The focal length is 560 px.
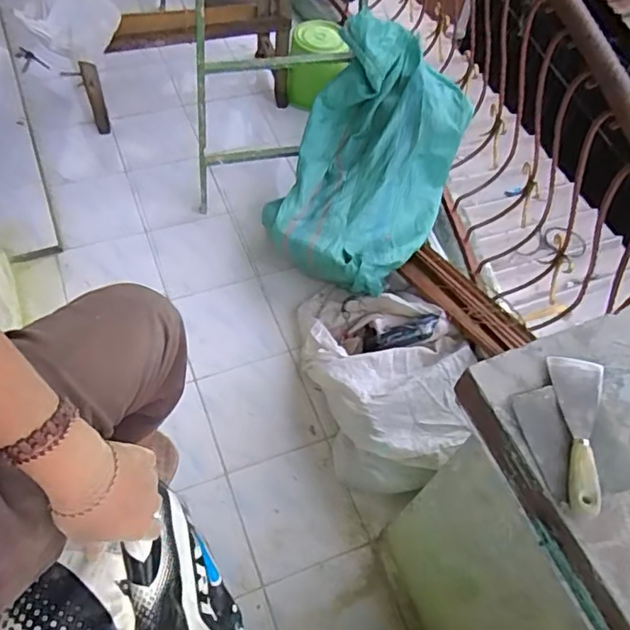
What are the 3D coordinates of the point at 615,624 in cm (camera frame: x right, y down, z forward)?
(32.2, 33.2, 60.7)

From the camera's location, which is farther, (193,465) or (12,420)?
(193,465)

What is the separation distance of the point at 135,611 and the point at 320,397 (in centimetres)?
112.9

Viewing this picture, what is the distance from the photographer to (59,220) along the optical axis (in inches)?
73.63

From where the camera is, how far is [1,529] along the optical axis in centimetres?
37.7

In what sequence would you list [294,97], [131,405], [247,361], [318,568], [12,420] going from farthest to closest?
1. [294,97]
2. [247,361]
3. [318,568]
4. [131,405]
5. [12,420]

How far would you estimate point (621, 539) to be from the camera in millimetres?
631

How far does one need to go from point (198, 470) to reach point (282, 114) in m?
1.447

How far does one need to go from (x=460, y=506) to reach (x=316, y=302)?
86.6 cm

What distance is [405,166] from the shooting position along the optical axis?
1.707 metres

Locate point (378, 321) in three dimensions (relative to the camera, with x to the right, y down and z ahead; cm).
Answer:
(18.1, 1.9, 162.0)

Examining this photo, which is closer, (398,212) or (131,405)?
(131,405)

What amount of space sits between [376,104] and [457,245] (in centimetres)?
49.2

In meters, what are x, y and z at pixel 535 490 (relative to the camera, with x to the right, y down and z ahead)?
(0.259, 0.206, 0.665)

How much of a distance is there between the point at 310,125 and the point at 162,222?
600 mm

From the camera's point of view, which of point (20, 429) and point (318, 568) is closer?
point (20, 429)

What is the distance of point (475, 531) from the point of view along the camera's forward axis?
954 millimetres

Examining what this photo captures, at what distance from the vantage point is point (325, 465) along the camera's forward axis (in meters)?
1.511

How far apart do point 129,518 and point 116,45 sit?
6.310 feet

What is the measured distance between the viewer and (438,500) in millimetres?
1045

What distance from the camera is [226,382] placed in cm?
159.2

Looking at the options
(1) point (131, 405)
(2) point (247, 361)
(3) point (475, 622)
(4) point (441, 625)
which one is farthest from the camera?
(2) point (247, 361)

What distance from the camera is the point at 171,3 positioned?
7.761 ft
